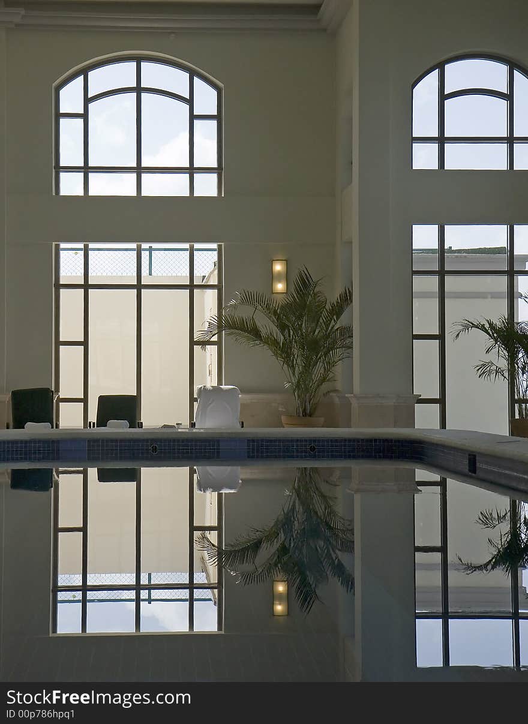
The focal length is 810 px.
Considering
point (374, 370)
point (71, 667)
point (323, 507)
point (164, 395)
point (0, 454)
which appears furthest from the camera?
point (164, 395)

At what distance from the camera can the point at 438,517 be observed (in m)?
4.29

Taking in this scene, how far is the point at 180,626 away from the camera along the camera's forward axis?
247 cm

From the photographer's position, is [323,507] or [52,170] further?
[52,170]

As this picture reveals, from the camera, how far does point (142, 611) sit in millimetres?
2631

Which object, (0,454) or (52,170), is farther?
(52,170)

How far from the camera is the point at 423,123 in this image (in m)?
11.3

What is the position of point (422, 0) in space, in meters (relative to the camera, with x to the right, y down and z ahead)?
(2.13, -4.87, 10.86)

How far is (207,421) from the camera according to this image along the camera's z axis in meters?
8.68

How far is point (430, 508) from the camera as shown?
455cm

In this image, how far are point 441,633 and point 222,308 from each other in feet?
32.7

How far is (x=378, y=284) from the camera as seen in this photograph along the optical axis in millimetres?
10688

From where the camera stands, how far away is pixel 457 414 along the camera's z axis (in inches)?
450

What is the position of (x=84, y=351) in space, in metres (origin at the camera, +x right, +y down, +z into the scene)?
(-2.77, -0.16, 12.41)

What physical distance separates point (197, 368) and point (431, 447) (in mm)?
6176

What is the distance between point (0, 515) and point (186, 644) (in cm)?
239

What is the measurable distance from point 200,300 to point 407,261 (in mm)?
3390

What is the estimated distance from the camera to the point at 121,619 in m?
2.53

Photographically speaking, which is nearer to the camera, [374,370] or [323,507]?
[323,507]

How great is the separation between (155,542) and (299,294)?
302 inches

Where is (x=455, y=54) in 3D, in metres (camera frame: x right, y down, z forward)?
(2.63, -4.22, 11.06)

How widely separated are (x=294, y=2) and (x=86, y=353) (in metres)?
6.11

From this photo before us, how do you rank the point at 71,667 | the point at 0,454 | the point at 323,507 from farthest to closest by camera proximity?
1. the point at 0,454
2. the point at 323,507
3. the point at 71,667
